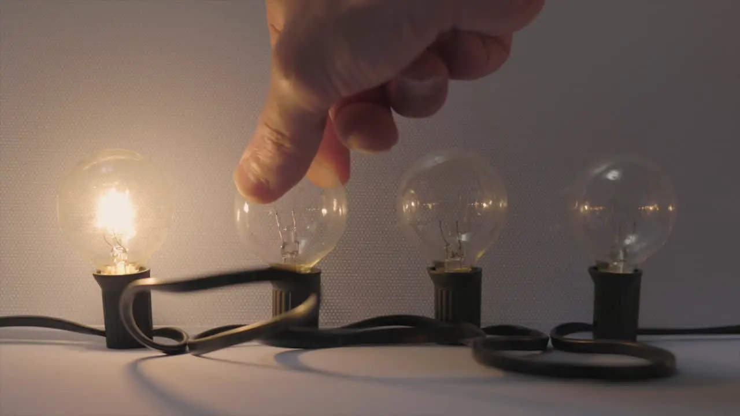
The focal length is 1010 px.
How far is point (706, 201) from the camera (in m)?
0.41
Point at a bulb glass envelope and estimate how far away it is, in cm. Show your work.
Position in the image: (115, 210)
Endpoints: (108, 150), (122, 273)
Size in the image = √((122 − 108)² + (273 − 150)²) = 124 px
Real size ≈ 4.5 cm
Depth = focal length × real size ÷ size in the image = 1010 × 4.5 ÷ 124 = 36.7 cm
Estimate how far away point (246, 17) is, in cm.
40.5
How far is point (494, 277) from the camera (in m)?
0.41
